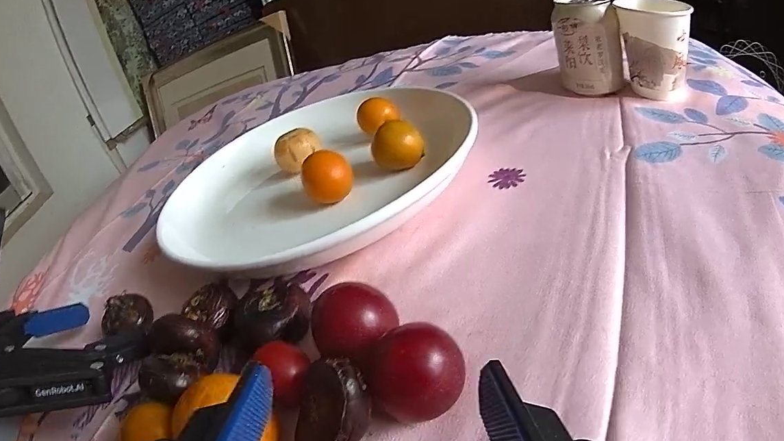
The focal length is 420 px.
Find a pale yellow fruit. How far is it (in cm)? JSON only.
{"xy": [296, 146], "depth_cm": 32.8}
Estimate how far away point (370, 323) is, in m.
0.174
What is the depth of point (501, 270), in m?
0.212
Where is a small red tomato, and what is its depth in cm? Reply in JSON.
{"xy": [288, 365], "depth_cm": 17.8}
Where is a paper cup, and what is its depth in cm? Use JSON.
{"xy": [653, 25], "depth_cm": 24.3}
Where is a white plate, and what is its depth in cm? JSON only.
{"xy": [238, 217], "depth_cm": 32.3}
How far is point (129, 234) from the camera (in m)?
0.401
